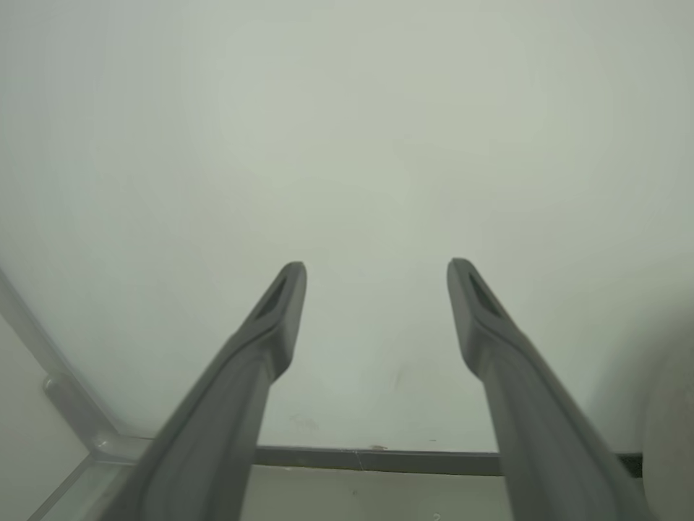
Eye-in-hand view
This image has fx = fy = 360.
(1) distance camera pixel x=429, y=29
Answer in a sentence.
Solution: The z-distance from the camera to pixel x=429, y=29 is 277 mm.
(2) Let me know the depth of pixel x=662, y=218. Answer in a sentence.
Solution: The estimated depth of pixel x=662, y=218 from the camera is 295 mm.
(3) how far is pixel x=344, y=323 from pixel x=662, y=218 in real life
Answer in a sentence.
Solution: Pixel x=344, y=323 lies at a distance from pixel x=662, y=218 of about 334 mm.
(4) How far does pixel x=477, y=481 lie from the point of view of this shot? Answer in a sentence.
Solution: The z-distance from the camera to pixel x=477, y=481 is 516 mm.
